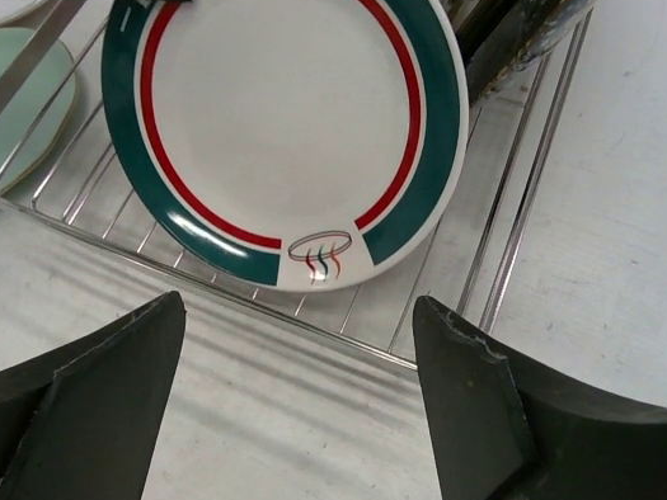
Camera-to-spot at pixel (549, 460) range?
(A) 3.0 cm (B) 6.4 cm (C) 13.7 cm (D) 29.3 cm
B
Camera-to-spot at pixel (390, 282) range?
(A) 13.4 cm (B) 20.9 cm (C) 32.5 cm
C
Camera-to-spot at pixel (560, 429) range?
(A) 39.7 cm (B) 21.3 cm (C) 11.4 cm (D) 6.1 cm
D
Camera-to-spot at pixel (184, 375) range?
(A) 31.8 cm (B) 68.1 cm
A
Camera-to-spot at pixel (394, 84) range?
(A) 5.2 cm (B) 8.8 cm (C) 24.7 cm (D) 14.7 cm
C
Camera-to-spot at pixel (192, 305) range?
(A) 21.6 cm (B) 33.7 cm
B
